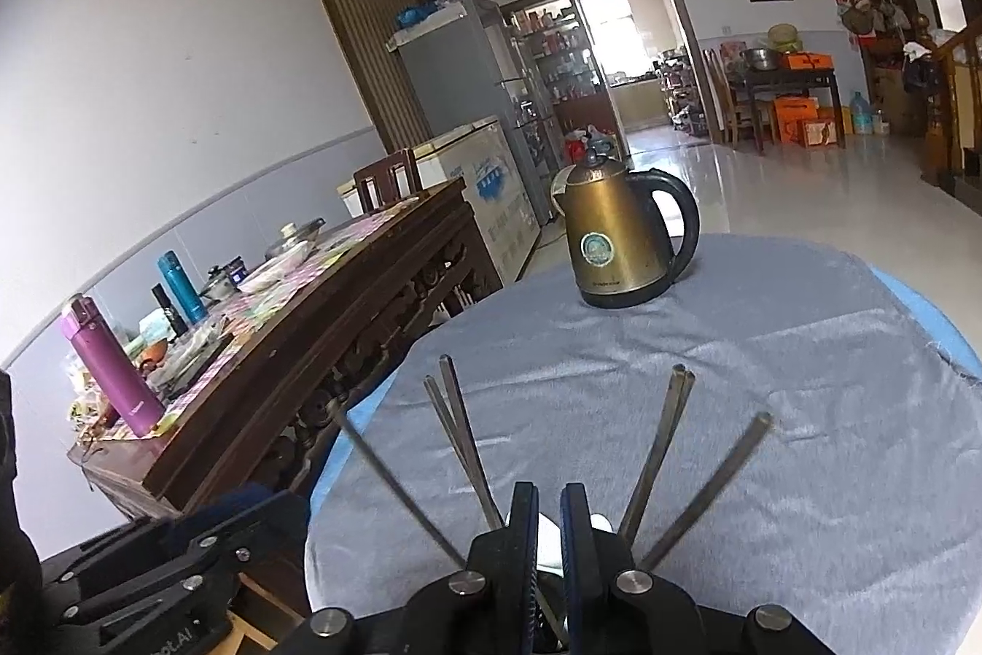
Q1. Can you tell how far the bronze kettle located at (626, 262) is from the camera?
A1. 62.2 cm

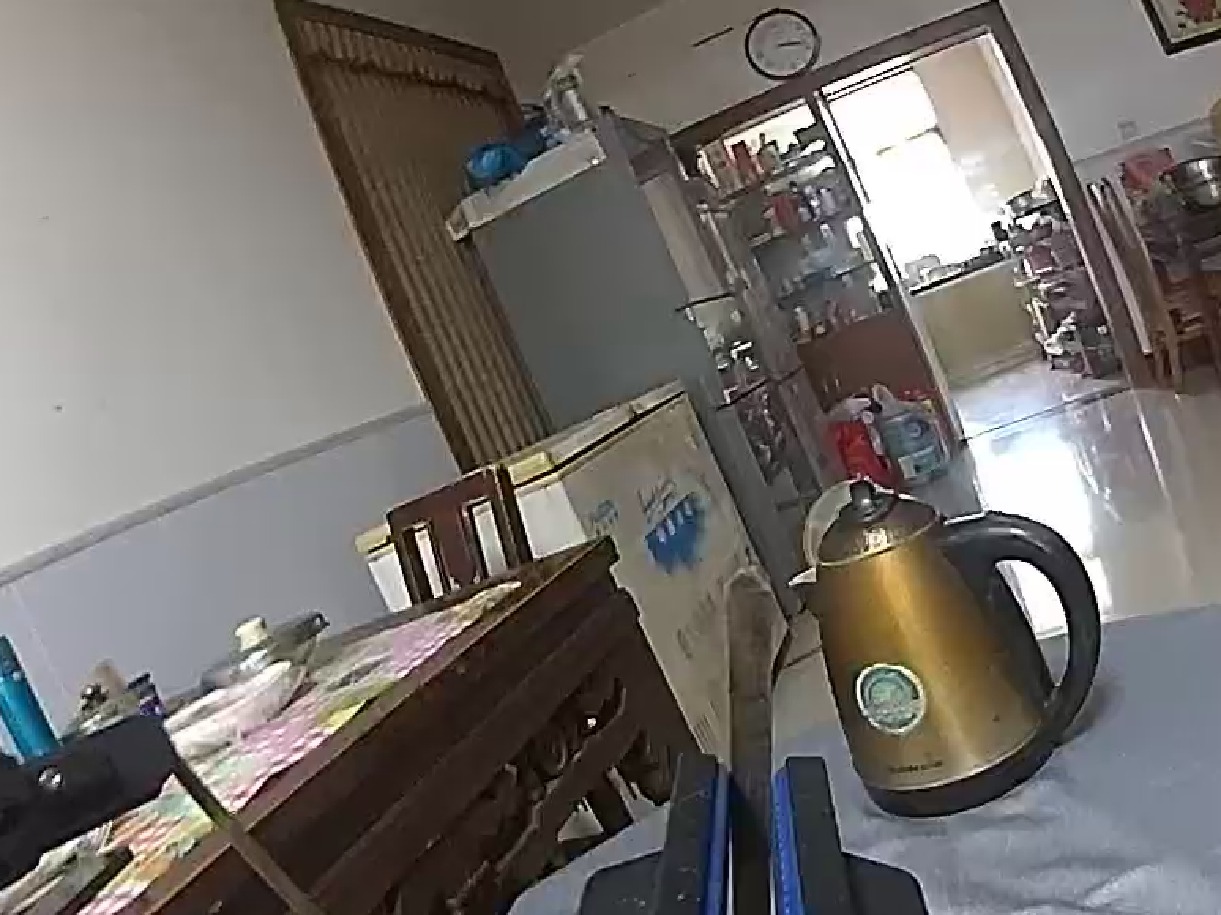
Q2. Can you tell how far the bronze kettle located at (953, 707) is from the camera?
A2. 63.9 cm

